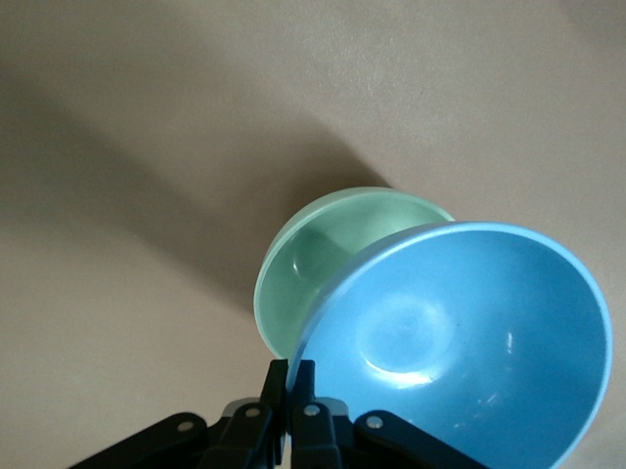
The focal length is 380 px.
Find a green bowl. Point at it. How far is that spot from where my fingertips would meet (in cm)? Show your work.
Where the fingertips would meet: pixel (292, 381), depth ≈ 16.4 cm
Green bowl: pixel (339, 224), depth ≈ 25.0 cm
Ahead = object depth - fingertip depth = 25.0 - 16.4 = 8.6 cm
Right of the fingertips ≈ 2.6 cm
Down from the fingertips ≈ -7.2 cm
Straight-line distance = √(ahead² + right² + down²) = √(8.6² + 2.6² + (-7.2)²) = 11.5 cm
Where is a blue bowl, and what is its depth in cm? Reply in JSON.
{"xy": [468, 329], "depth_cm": 18.3}
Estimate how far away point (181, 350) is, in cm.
29.2
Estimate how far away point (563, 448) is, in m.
0.15
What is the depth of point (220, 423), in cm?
11.9
